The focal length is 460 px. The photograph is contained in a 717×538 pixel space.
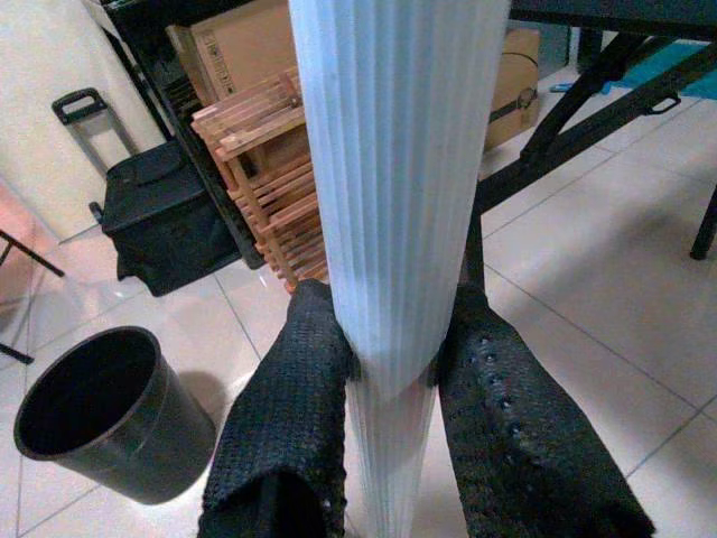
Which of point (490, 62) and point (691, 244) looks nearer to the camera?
point (490, 62)

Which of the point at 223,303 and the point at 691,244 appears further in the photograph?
the point at 223,303

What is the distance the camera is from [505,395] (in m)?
0.062

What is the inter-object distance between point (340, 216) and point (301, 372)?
23mm

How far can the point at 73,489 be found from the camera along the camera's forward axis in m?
0.935

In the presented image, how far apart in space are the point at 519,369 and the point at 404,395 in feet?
0.092

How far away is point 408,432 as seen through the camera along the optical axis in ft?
0.338

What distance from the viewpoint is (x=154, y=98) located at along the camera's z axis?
0.965 m

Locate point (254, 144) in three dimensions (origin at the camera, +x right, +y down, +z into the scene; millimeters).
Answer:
(-190, -221, 828)

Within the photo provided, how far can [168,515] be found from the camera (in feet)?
2.723

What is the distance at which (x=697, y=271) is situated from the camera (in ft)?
2.846

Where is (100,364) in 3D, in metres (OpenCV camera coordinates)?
(-0.499, 0.197, 0.864)

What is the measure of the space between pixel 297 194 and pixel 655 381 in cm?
78.8

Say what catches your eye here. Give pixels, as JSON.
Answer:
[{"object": "black bin", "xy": [101, 414]}, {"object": "pole", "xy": [391, 169]}]

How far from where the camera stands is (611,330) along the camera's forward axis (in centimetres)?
84.1

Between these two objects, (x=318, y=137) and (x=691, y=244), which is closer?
(x=318, y=137)

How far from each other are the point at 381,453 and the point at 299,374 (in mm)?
61

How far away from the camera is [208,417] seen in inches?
36.69
